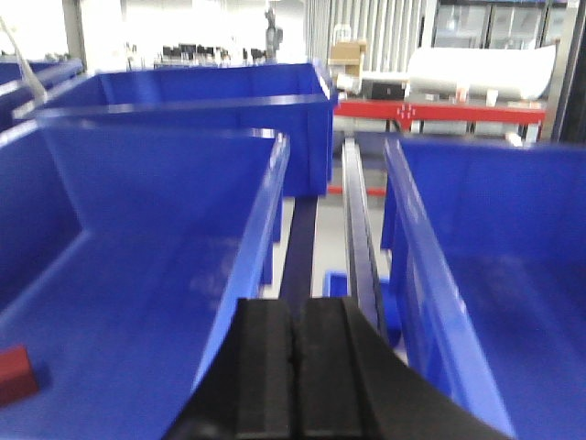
1. distance from camera to the spot at pixel column 276, row 355? Answer in a sentence.
The spot at pixel column 276, row 355 is at a depth of 9.0 cm.
2. How far into the scene is the spot at pixel column 33, row 173, counting from the camera? Answer in a sentence.
From where the picture was taken, the spot at pixel column 33, row 173 is about 59.3 cm away.
3. So how far away from us is the spot at pixel column 146, row 96 in this picture? Answer in a sentence.
The depth of the spot at pixel column 146, row 96 is 95.9 cm.
4. Camera distance of the spot at pixel column 33, row 344? Answer in a sentence.
From where the picture was taken, the spot at pixel column 33, row 344 is about 48.0 cm away.
